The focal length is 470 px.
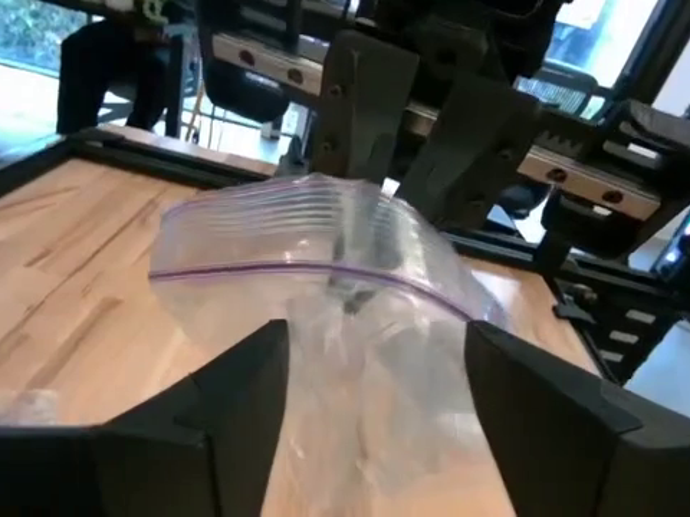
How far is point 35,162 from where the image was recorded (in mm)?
613

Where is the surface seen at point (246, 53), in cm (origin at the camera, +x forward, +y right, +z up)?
(17.4, -3.7, 7.7)

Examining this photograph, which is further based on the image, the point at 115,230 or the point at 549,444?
the point at 115,230

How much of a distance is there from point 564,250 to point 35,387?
2.215 feet

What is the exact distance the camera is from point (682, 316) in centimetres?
74.6

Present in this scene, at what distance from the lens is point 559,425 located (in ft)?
0.226

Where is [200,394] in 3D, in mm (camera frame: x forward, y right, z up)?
(68, -21, -20)

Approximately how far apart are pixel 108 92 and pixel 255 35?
6.967 feet

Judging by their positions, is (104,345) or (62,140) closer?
(104,345)

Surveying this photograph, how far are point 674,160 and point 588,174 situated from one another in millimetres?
24

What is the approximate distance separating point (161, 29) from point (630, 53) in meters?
1.739

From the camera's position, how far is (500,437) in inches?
3.45

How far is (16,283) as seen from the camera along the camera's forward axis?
1.406 ft

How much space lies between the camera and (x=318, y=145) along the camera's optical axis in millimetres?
157

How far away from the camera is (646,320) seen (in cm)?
74.7

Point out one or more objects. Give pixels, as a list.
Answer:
- clear zip bag (332, 280)

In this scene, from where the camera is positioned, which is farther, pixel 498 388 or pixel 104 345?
pixel 104 345

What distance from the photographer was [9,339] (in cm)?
37.1
